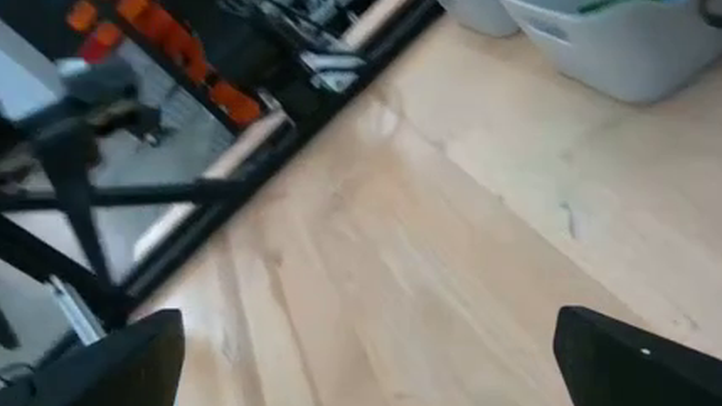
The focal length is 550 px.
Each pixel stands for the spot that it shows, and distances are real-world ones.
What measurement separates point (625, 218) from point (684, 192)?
31 millimetres

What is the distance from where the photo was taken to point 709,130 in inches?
12.79

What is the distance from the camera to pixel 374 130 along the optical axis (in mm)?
577

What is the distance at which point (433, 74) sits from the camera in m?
0.57

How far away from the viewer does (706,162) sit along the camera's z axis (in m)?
0.31

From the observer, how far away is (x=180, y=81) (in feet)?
8.50

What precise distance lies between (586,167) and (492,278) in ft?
0.31

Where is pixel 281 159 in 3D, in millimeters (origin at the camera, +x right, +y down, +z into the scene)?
(-98, -53, 661)

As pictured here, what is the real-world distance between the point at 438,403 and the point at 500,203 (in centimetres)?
14.8

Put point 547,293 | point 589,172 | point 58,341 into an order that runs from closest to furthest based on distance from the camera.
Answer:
point 547,293 < point 589,172 < point 58,341

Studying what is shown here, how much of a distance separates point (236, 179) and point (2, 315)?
1.412 ft

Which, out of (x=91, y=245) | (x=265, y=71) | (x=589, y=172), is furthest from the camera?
(x=265, y=71)

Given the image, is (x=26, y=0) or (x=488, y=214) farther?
(x=26, y=0)

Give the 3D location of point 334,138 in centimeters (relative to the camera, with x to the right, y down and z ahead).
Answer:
(-3.2, -7.2, 62.8)

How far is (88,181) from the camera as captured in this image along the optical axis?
25.7cm

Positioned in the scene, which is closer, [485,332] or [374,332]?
[485,332]

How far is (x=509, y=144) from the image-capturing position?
0.43 m

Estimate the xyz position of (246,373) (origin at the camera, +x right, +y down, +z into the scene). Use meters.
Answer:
(-0.099, 0.146, 0.452)

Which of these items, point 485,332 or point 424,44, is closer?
point 485,332

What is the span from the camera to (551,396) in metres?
0.28

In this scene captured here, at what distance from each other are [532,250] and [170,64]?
251.5cm

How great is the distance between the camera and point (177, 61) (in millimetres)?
2551

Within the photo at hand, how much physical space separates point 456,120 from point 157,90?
2436 millimetres
